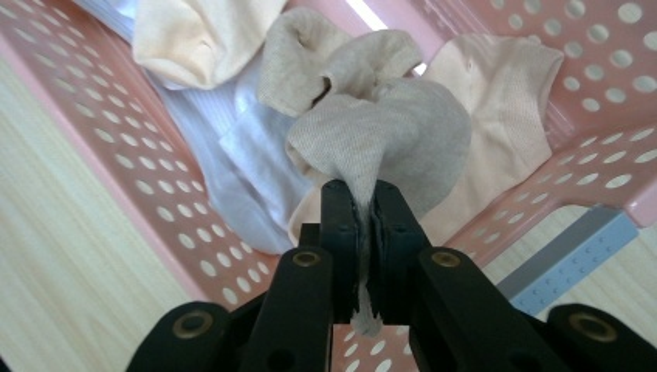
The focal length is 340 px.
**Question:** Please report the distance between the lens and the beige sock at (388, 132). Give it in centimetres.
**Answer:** I'd say 11.4 centimetres.

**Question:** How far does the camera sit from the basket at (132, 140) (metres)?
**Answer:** 0.169 metres, roughly.

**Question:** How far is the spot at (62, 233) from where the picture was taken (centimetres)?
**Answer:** It's 22.8 centimetres away.

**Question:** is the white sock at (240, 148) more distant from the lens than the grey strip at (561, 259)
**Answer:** Yes.

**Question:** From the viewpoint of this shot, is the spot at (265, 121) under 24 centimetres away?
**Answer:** Yes.

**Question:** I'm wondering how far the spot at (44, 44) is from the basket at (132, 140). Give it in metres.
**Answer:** Somewhere around 0.060 metres.

